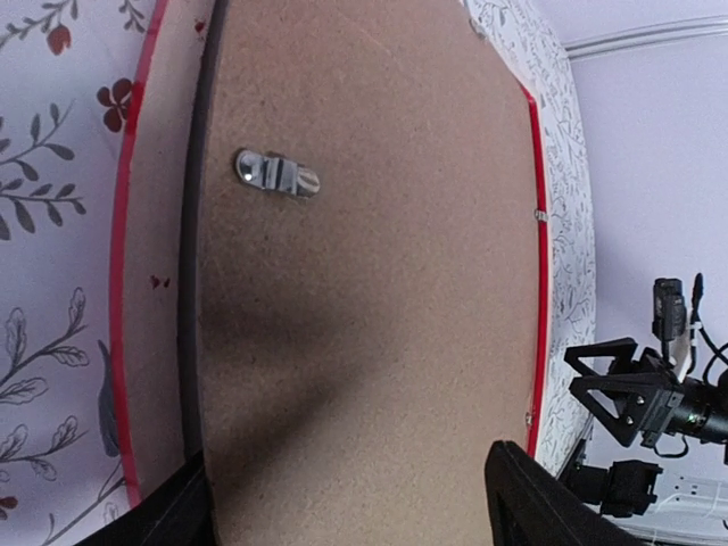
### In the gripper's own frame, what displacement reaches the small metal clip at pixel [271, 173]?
2.9 centimetres to the left, 6.3 centimetres up and 5.9 centimetres forward.

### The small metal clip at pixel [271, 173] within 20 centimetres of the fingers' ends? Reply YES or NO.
YES.

